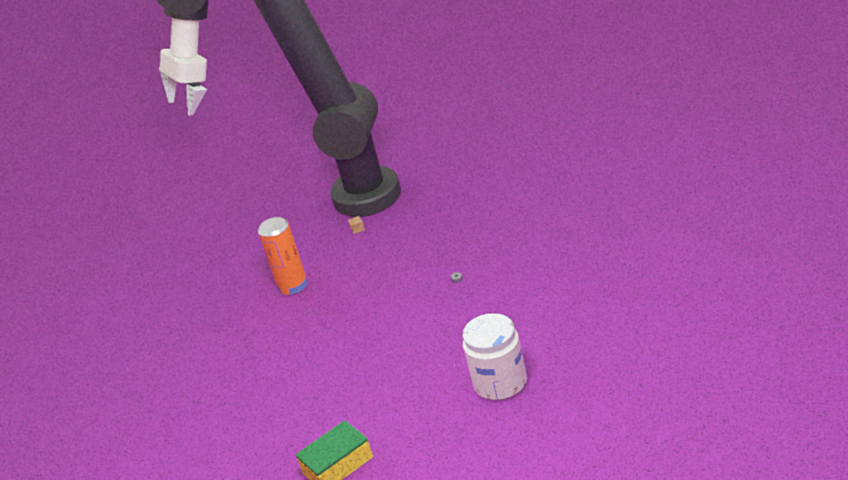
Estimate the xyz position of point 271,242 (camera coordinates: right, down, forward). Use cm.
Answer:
(-25.6, 0.4, 198.8)

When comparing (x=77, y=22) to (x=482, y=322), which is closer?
(x=482, y=322)

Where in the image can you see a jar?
(494,356)

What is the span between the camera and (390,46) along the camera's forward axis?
2.798 m

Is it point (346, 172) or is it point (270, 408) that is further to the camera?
point (346, 172)

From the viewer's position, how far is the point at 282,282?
203.8 centimetres

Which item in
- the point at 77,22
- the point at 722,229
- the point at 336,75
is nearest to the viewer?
the point at 722,229

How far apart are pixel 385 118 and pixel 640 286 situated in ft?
2.728

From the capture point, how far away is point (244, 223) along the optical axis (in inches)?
89.90

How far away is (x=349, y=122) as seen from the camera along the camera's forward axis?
2.105 meters

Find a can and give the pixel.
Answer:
(283,256)

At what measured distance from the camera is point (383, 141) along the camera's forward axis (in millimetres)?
2432

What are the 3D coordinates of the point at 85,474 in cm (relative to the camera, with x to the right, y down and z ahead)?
(-51.0, 35.3, 178.8)

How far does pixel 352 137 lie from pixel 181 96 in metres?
0.838

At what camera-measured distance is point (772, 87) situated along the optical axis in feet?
7.502

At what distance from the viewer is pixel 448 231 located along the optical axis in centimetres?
211.6

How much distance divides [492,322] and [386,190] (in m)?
0.562

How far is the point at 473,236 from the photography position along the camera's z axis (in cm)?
208.7

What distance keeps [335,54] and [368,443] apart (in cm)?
137.1
